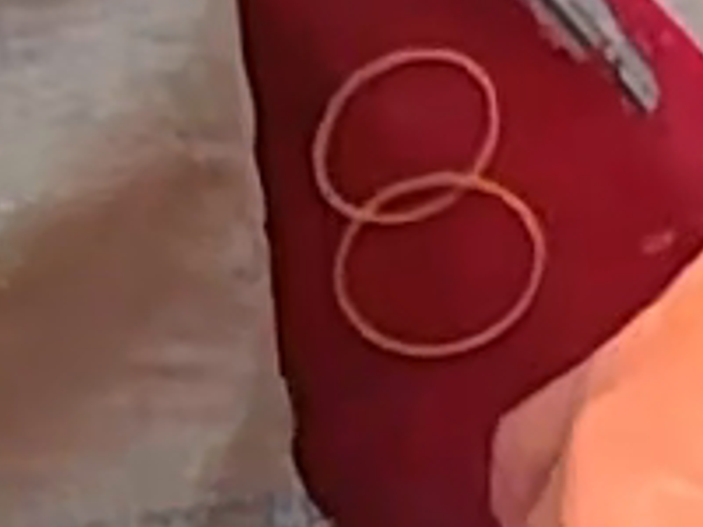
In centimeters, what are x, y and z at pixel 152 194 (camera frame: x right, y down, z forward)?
(-3.7, -1.3, 37.9)

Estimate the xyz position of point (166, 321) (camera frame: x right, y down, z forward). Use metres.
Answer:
(-0.036, 0.011, 0.394)

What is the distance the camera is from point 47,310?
0.365 meters

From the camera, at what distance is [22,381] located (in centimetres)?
36.9

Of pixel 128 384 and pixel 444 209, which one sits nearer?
pixel 128 384

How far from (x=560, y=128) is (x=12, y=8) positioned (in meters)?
0.171

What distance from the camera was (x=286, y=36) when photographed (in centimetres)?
50.8

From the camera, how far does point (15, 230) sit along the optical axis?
0.350 m

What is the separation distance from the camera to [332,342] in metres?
0.472

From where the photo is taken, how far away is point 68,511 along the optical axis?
0.371 metres

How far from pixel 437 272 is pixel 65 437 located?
0.436 feet

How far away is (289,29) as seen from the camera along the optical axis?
508 millimetres

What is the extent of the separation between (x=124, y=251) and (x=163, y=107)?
0.093ft

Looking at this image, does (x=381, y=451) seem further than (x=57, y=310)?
Yes

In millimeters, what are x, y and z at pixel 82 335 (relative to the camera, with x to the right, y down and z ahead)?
(-50, 14, 378)

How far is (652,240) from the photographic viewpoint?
0.480 metres

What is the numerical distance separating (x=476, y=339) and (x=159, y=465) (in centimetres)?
11.1

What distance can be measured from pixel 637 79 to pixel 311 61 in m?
0.084

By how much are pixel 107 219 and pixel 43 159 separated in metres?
0.016

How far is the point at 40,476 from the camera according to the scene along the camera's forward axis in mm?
372

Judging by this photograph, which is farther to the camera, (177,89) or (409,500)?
(409,500)
